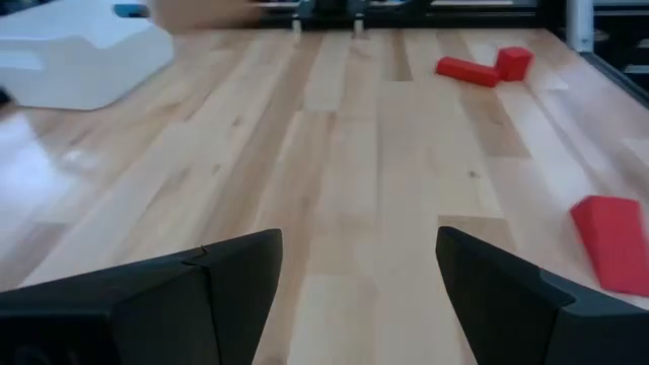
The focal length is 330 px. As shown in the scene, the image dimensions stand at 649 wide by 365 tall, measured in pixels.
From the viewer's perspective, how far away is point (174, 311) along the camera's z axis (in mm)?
50

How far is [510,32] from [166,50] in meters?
0.538

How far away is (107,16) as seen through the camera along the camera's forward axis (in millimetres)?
481

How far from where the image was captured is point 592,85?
1.256ft

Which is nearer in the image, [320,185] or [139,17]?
[320,185]

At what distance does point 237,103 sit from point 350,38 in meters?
0.258

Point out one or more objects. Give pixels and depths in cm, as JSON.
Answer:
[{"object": "red wedge", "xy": [611, 241], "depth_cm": 19.8}]

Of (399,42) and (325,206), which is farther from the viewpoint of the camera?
(399,42)

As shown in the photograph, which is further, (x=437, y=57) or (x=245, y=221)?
(x=437, y=57)

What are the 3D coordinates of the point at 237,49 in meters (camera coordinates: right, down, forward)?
(-0.141, -0.214, 0.513)

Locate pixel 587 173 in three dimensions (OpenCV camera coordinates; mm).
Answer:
(211, -10, 264)

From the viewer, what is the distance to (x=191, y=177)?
0.905ft

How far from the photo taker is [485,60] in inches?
17.69

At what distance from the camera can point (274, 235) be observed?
101mm

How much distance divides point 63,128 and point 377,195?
13.35 inches

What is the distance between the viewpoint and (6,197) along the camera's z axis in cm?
26.4

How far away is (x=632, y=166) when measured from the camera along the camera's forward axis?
0.269 m

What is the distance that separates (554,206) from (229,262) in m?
0.249
